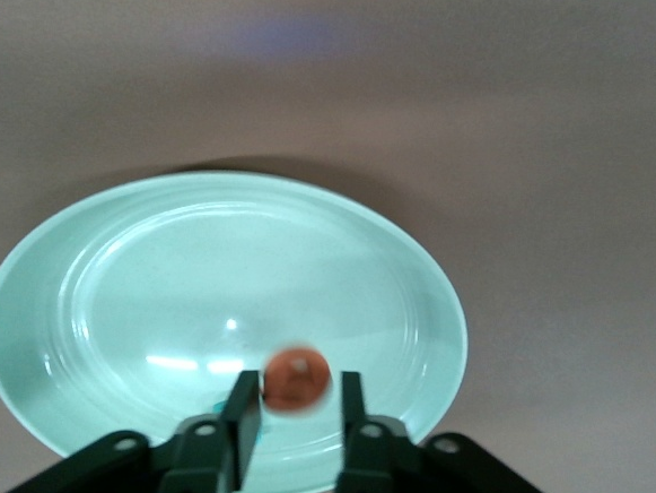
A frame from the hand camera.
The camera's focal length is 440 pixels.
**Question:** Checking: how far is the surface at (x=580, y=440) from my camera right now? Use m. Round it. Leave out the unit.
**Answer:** 0.28

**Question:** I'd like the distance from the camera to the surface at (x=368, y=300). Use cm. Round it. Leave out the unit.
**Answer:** 20

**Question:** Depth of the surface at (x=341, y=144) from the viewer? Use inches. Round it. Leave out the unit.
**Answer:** 6

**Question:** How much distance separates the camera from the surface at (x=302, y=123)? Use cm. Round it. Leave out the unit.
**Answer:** 16

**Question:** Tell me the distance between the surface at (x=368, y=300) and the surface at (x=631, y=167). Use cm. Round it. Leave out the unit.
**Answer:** 12

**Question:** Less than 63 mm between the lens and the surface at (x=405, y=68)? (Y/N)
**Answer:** N

